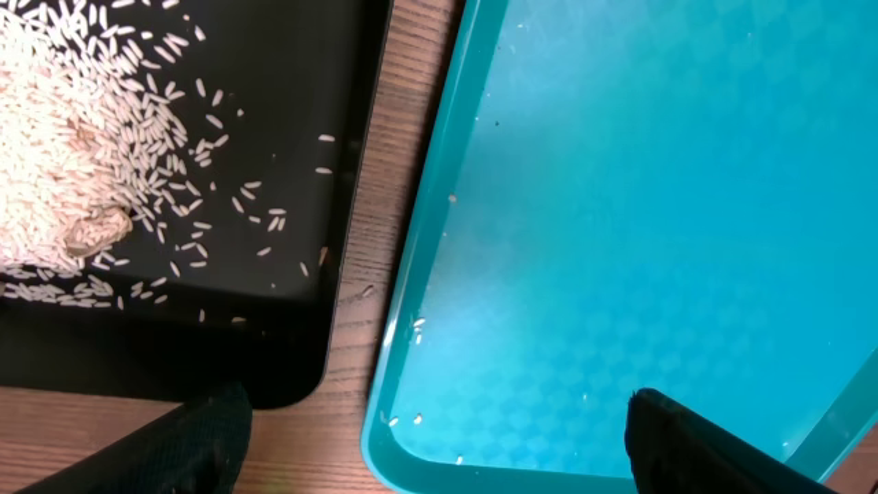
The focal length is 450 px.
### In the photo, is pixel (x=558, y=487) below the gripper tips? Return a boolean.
true

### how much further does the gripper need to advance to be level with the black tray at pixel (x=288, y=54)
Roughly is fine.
approximately 11 cm

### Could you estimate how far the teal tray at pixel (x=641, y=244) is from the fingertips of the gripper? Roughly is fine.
approximately 16 cm

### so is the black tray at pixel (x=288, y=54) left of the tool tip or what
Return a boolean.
true

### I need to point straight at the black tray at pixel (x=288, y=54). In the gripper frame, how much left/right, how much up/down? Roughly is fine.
5 cm left, 6 cm up

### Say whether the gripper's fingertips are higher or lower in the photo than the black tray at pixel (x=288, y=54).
lower

